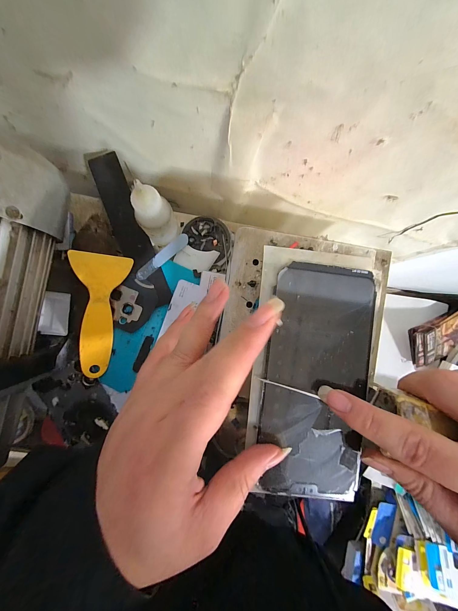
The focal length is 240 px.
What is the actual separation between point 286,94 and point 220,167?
11.0 cm

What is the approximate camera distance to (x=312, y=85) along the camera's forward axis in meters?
0.177

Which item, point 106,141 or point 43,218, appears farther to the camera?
point 106,141

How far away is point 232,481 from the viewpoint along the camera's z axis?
0.139 metres

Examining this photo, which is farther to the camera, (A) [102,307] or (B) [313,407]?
(A) [102,307]

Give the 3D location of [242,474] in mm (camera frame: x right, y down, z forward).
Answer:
(8, 99, 141)

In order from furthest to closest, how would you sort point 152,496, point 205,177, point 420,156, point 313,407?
1. point 205,177
2. point 420,156
3. point 313,407
4. point 152,496

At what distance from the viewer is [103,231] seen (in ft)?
0.840

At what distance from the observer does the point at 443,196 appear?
0.278m

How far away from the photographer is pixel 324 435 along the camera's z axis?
16.5cm

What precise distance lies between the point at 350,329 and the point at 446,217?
29.2 centimetres

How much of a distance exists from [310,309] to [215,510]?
0.131m

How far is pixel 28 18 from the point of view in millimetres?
164

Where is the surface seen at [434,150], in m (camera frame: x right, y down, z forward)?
(0.184, -0.139, 0.215)

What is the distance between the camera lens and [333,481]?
16.6 centimetres

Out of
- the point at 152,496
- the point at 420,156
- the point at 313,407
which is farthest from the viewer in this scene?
the point at 420,156

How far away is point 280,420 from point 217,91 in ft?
0.848

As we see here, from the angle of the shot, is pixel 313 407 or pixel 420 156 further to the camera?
pixel 420 156

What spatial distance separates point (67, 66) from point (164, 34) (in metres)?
0.095

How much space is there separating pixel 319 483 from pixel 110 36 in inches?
13.43

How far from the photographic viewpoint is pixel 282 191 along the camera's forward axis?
31.8 centimetres

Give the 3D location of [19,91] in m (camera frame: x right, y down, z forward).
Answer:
(-0.197, -0.202, 0.226)

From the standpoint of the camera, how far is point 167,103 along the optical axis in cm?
21.3
